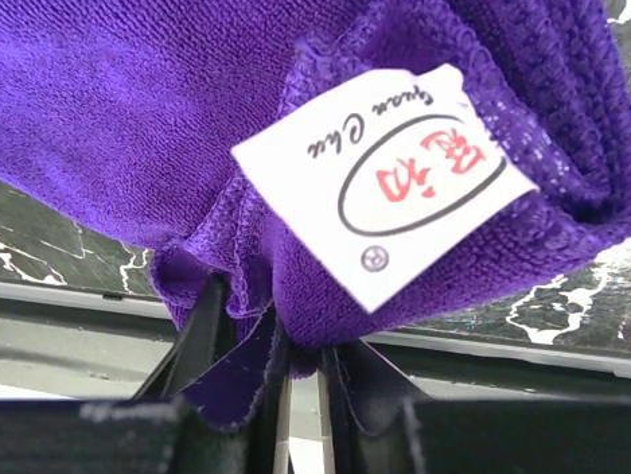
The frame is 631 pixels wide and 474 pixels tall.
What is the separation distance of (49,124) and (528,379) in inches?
8.05

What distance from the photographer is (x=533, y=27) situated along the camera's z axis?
0.296ft

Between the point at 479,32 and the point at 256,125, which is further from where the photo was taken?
the point at 256,125

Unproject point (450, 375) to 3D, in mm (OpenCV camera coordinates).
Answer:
(60, 61, 234)

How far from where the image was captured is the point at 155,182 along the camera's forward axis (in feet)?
0.48

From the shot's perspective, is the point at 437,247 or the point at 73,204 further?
the point at 73,204

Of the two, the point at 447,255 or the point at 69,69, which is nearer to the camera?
the point at 447,255

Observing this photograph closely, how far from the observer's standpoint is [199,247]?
150 mm

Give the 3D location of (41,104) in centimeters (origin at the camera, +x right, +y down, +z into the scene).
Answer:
(-7.0, -3.4, 13.2)

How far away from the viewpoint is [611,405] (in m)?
0.03

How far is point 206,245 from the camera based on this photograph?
0.15 meters

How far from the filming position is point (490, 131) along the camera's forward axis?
0.294 ft

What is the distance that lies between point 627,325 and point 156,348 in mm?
212

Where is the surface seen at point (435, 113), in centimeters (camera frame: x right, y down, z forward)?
(2.0, -2.1, 9.0)

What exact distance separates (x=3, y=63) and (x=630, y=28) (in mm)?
134

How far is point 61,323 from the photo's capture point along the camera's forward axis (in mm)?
273

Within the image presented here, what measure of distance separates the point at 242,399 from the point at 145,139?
0.270 feet

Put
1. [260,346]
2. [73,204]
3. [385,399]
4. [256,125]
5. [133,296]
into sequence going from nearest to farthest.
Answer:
[385,399]
[260,346]
[256,125]
[73,204]
[133,296]

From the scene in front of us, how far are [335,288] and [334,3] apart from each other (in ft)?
0.18

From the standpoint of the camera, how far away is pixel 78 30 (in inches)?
4.36

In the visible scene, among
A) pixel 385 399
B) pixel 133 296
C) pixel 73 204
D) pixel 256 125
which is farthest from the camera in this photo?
pixel 133 296

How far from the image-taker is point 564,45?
0.09m

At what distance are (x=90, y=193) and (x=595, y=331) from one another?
0.17 meters
